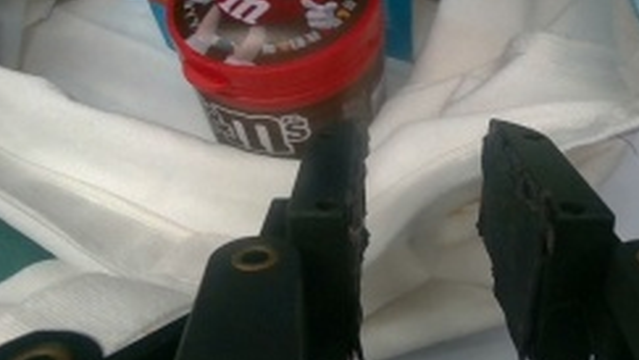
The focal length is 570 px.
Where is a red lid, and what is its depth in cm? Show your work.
Pixel: (272, 11)
Opposite edges: (169, 19), (382, 19)
Apparent span = 382 - 169 = 213 px
Actual span ≈ 6.2 cm
Depth = focal length · actual span / apparent span = 570 · 6.2 / 213 = 16.6 cm
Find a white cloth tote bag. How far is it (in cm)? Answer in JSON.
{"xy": [64, 193], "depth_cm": 17.7}
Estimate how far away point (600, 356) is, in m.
0.073
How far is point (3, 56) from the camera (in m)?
0.251
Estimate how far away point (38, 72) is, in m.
0.261
